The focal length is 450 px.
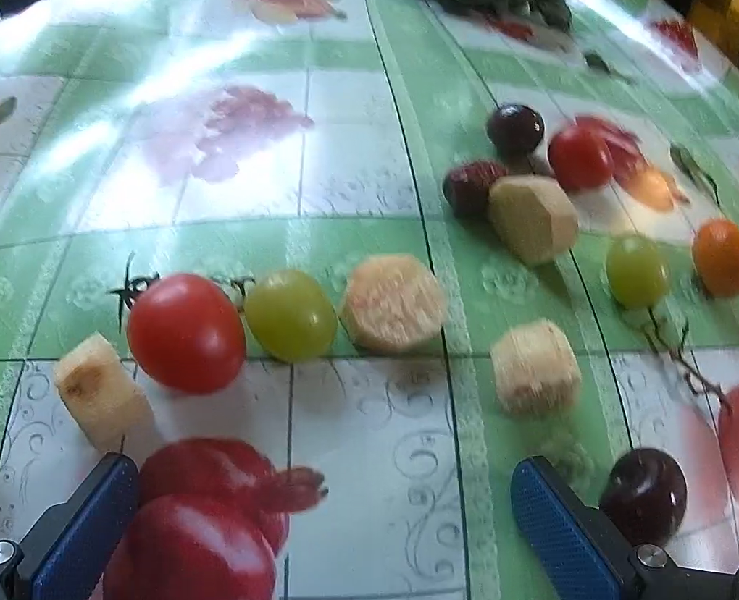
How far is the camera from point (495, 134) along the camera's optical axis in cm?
18.8

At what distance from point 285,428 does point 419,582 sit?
5.5cm

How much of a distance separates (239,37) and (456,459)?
299mm

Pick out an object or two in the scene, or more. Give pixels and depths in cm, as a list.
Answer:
- red tomato (187, 333): 10.6 cm
- green grape (292, 315): 11.8 cm
- pale chunk (103, 391): 9.4 cm
- peeled chunk (393, 302): 12.8 cm
- green fruit-print tablecloth (201, 42): 25.7 cm
- dark cherry (645, 496): 9.1 cm

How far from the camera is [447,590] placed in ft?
0.31

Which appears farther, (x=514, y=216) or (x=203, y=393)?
(x=514, y=216)

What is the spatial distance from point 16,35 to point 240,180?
25.2 centimetres

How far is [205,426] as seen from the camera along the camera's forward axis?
0.11 meters

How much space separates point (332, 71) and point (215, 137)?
93mm

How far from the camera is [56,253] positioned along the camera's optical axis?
0.485 feet

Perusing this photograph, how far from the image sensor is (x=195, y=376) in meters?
0.11

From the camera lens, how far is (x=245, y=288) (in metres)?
0.14

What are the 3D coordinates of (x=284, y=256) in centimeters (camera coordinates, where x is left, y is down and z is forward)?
(2.9, -1.5, 15.1)

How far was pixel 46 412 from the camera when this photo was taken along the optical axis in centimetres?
10.9

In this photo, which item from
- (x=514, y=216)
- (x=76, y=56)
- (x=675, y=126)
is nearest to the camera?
(x=514, y=216)

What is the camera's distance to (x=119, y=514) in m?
0.09

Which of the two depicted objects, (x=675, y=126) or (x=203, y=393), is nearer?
(x=203, y=393)

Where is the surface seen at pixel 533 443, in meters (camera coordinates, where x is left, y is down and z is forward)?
(-0.049, 0.041, 0.120)
